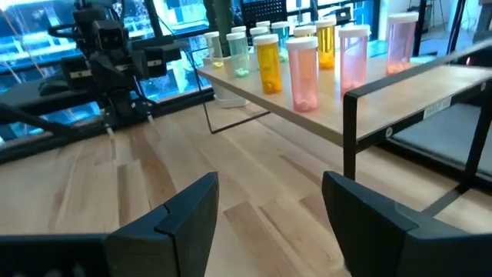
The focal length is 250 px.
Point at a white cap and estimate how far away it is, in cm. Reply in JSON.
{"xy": [300, 43], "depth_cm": 19.7}
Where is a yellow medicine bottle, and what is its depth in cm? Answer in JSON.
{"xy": [265, 41], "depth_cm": 25.8}
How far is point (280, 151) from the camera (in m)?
0.453
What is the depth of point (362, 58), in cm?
22.6
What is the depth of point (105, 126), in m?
0.654
